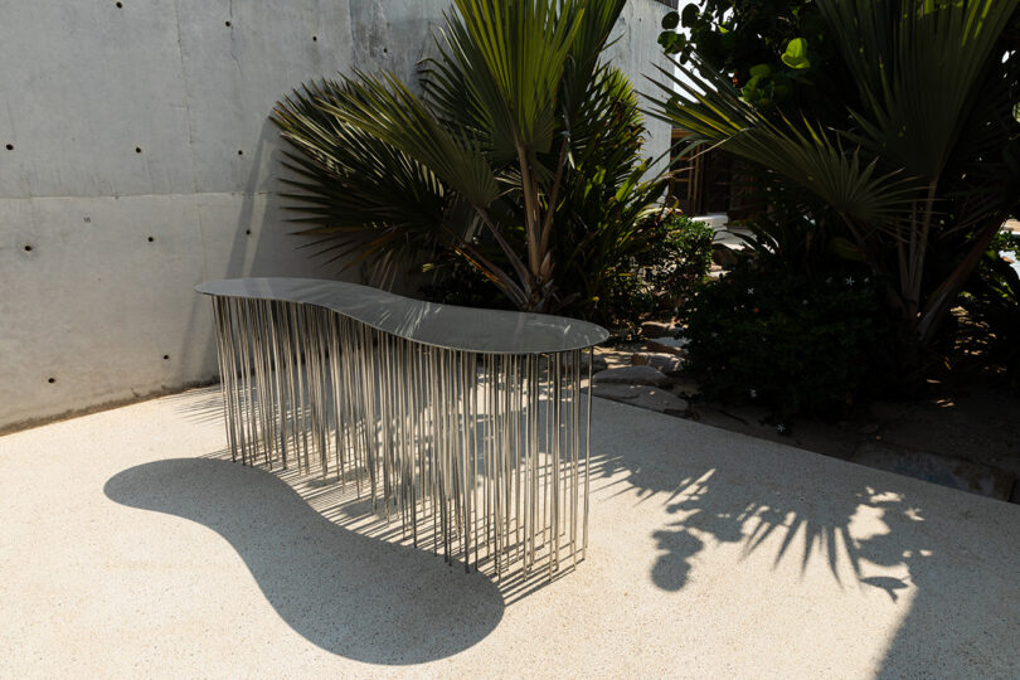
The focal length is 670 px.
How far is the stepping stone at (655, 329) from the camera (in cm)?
506.2
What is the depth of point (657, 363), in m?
4.21
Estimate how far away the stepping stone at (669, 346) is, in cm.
467.6
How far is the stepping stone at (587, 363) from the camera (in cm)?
431.6
